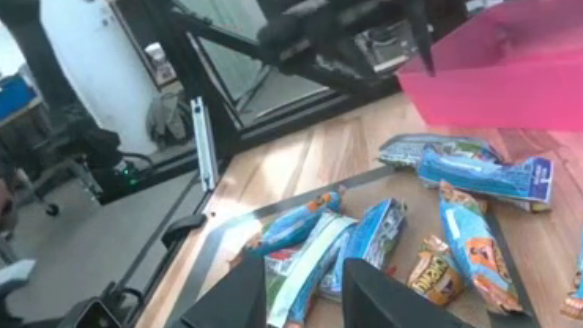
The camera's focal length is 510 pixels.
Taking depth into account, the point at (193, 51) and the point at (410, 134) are 35.4 cm apart.
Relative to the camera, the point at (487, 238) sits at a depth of 33.5 cm.
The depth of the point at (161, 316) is 48.4 cm.
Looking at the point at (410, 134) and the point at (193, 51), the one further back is the point at (193, 51).
